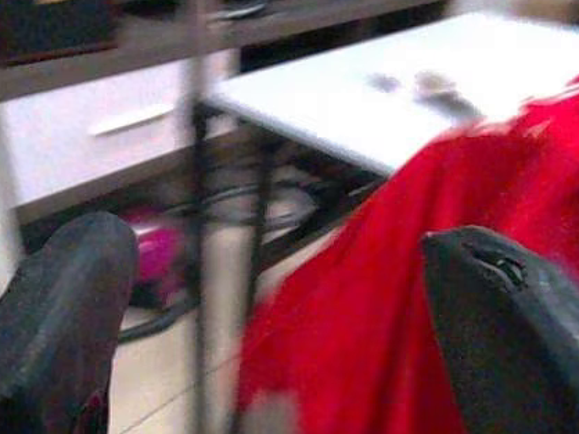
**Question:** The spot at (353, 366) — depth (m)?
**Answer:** 0.374 m.

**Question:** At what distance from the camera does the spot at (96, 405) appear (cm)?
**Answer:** 7.8 cm.

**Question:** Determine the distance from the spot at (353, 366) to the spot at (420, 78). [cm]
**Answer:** 37.4 cm.

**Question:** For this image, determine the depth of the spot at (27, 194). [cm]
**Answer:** 98.6 cm.

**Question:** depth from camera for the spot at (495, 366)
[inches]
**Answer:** 3.1 in.

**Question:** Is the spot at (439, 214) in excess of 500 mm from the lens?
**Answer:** No.

